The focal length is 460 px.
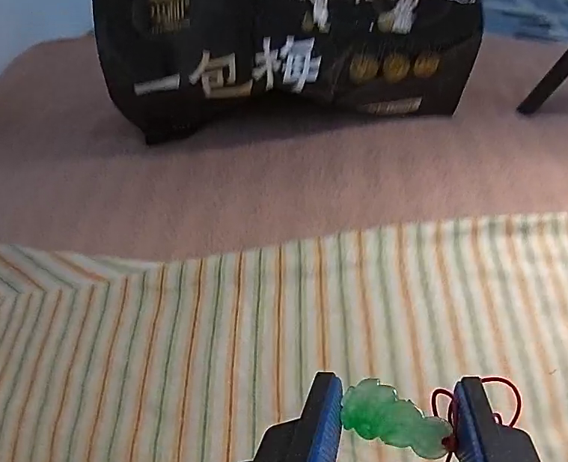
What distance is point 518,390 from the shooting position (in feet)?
0.509

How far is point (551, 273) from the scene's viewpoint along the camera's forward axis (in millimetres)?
192

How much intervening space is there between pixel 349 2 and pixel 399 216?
0.418ft

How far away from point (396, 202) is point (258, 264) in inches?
3.21

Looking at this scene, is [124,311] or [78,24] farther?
[78,24]

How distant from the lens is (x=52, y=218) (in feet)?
0.811

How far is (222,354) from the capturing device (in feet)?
0.584

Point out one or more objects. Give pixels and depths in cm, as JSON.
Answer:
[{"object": "green jade pendant", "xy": [392, 421], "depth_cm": 10.7}]

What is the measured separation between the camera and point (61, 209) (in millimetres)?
252

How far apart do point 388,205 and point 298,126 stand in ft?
0.296

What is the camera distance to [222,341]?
0.182 meters

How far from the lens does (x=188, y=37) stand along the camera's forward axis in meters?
0.239

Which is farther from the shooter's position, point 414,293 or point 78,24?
point 78,24

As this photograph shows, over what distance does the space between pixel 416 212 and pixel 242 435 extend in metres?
0.141

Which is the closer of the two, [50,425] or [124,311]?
[50,425]

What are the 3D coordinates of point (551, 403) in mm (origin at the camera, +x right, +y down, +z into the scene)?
(102, 68, 149)

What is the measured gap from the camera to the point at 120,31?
23.6 centimetres

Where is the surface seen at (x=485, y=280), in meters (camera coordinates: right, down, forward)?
(0.090, 0.022, 0.194)
